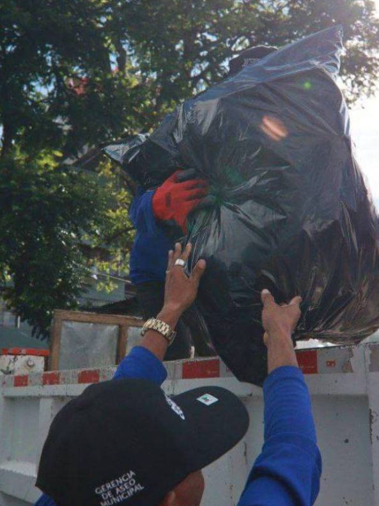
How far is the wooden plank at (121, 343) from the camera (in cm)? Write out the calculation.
Opposite edges: (122, 323), (119, 363)
Physical size ≈ 25.8 cm
Size in pixels = √((122 - 119)² + (363 - 323)²) = 40 px
Focal length ≈ 590 px
Distance from the camera = focal length × physical size / size in pixels = 590 × 25.8 / 40 = 380.6 cm
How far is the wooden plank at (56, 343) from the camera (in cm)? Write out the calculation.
Opposite edges: (59, 309), (52, 370)
Physical size ≈ 38.7 cm
Size in pixels = √((59 - 52)² + (370 - 309)²) = 61 px
Distance from the camera = focal length × physical size / size in pixels = 590 × 38.7 / 61 = 374.3 cm
